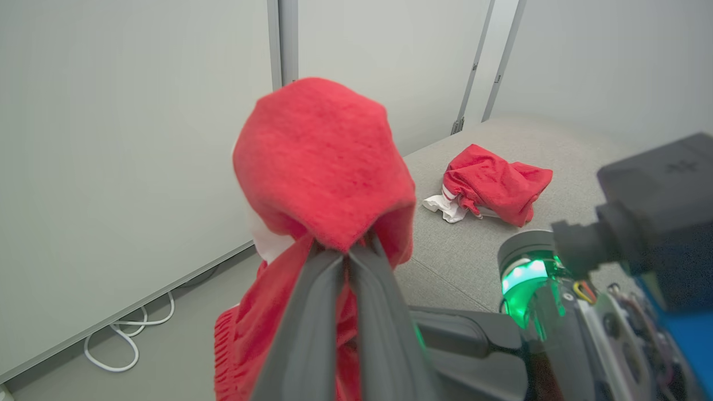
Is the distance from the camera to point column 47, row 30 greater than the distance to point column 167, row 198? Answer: no
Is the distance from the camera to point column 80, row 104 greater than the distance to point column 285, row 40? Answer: no
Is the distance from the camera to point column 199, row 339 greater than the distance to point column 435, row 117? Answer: no
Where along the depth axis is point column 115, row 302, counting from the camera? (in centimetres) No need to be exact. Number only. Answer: 58
